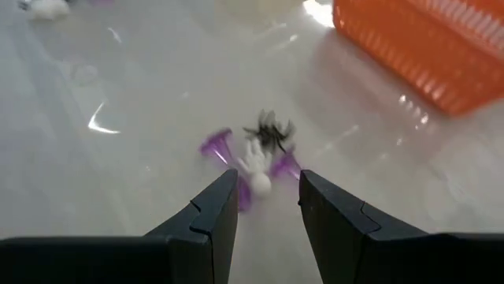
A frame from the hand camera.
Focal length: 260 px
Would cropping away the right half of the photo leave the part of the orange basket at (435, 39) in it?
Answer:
no
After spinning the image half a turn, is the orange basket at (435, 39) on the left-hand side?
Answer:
yes
